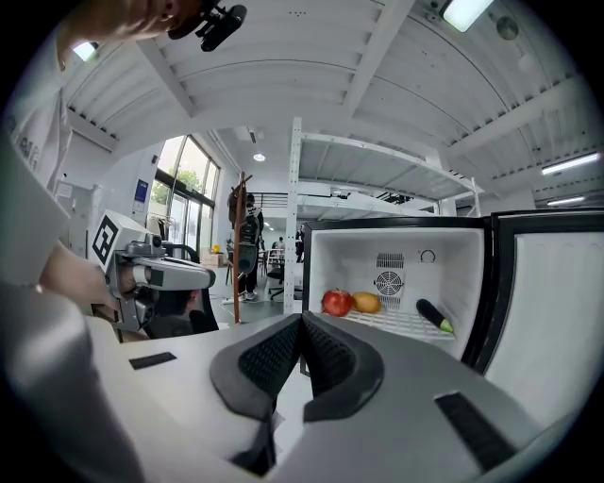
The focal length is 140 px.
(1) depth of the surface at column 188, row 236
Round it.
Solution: 157in
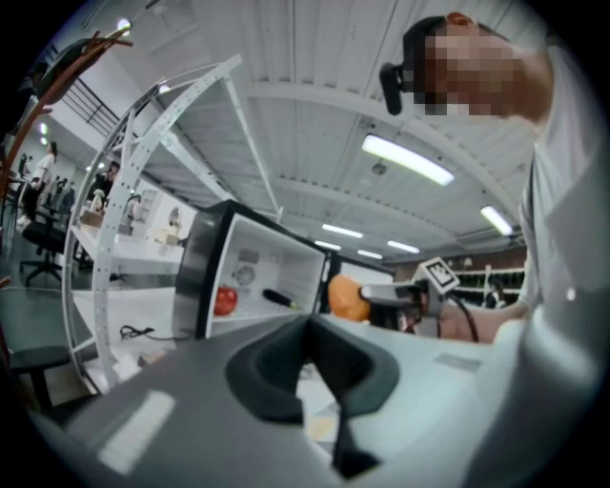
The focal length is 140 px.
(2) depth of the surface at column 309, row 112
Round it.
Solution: 53in
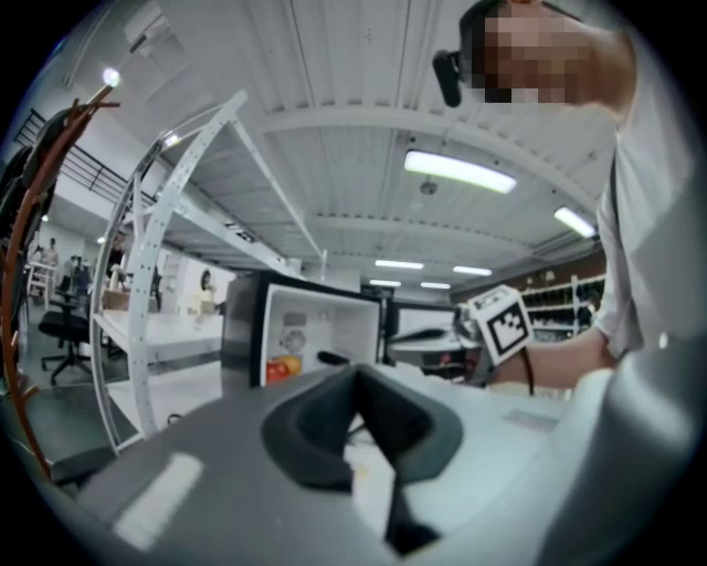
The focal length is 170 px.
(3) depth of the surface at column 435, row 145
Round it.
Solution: 52in
